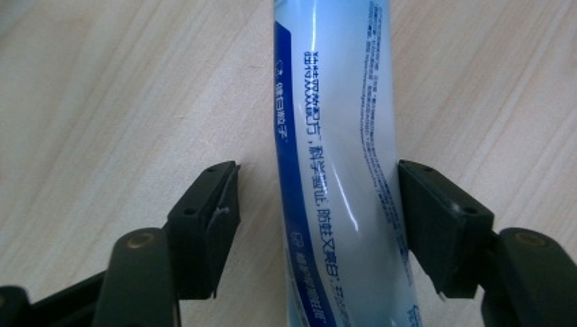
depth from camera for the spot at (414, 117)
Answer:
Relative to the camera, the spot at (414, 117) sits at a depth of 0.120 m.
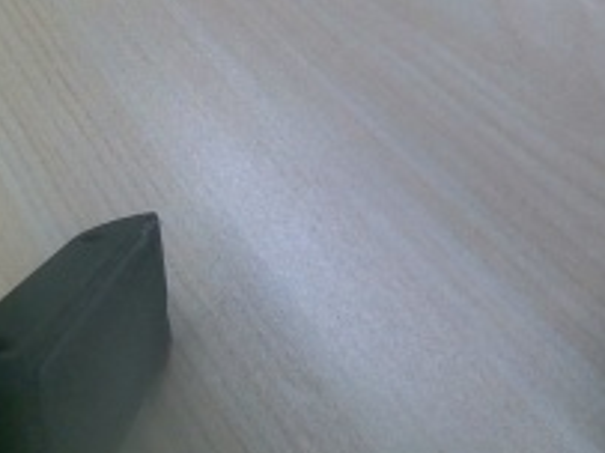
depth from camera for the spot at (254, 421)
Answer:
Relative to the camera, the spot at (254, 421) sits at a depth of 0.101 m.
